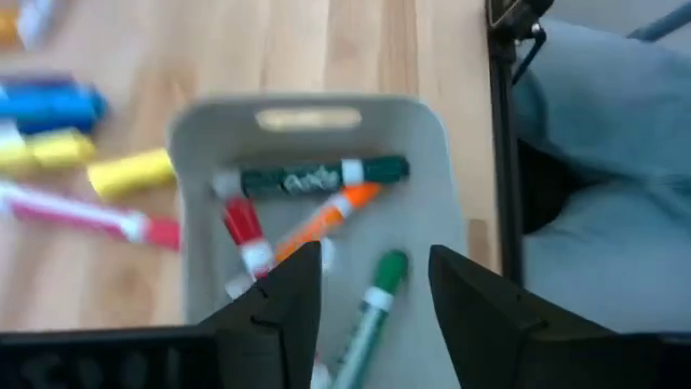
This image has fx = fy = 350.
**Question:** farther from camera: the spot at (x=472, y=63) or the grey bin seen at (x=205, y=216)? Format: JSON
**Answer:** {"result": "spot at (x=472, y=63)"}

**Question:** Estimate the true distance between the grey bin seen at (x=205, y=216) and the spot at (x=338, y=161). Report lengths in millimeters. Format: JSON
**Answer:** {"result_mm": 89}

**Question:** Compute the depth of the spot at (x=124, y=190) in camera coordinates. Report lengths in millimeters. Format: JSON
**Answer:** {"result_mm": 218}

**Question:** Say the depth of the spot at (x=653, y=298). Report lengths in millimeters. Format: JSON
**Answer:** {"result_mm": 401}

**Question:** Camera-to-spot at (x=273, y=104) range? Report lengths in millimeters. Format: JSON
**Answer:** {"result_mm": 178}

